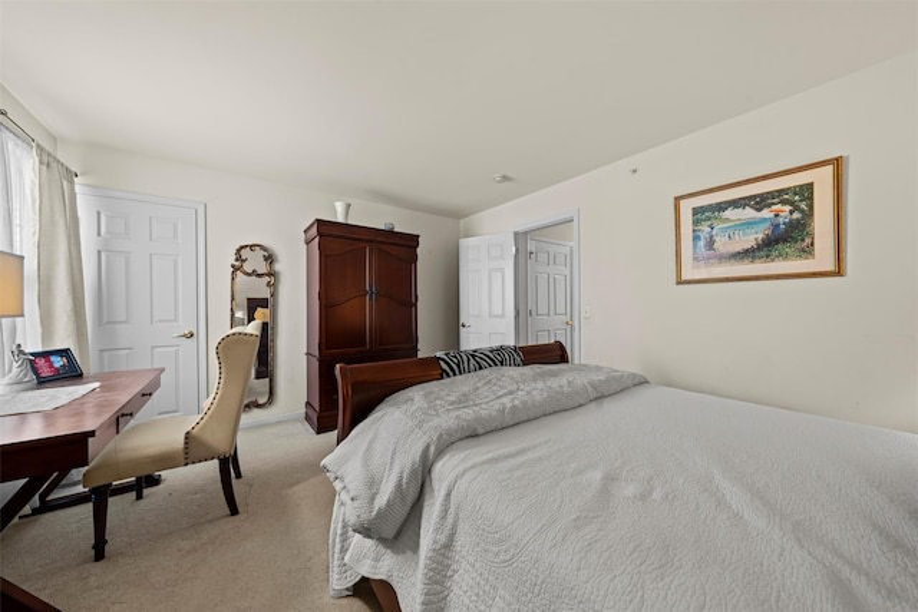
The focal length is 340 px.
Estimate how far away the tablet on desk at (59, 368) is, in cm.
192.1
